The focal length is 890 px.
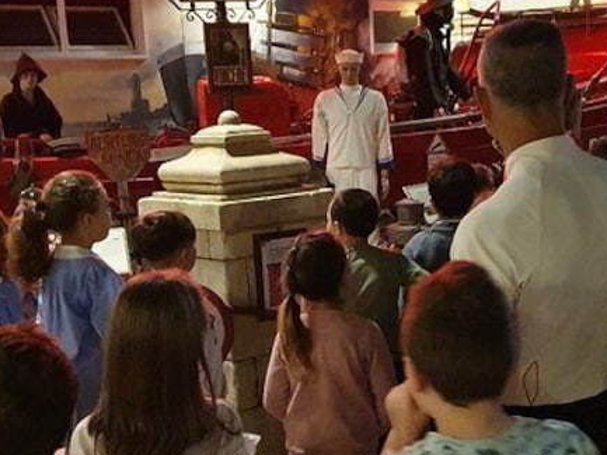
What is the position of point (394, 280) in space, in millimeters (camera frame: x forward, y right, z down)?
(3135, 324, 188)

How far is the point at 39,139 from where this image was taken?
921 centimetres

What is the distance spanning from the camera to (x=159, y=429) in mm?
2171

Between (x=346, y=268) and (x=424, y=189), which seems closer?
(x=346, y=268)

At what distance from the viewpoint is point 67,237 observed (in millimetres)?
3370

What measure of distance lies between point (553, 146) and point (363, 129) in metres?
5.13

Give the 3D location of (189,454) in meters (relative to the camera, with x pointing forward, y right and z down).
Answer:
(2.25, -0.28, 0.56)

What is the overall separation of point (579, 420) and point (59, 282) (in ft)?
6.56

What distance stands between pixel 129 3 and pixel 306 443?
39.3 ft

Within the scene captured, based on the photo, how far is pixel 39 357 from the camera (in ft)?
5.71

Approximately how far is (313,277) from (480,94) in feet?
3.17

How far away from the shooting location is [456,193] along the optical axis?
3.53 meters

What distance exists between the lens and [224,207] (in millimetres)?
3889

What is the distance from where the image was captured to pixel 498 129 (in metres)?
1.97

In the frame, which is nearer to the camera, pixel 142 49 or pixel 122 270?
pixel 122 270

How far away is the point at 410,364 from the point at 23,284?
2684 millimetres

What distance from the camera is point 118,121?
13848mm

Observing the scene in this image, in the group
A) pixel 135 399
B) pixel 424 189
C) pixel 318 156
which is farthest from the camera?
pixel 318 156

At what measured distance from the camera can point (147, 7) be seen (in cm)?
1391

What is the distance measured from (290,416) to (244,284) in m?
1.20

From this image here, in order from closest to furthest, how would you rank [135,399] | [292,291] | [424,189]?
[135,399], [292,291], [424,189]

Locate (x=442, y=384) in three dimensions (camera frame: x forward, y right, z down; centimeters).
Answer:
(156, 24, 28)

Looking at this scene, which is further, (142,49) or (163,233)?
(142,49)
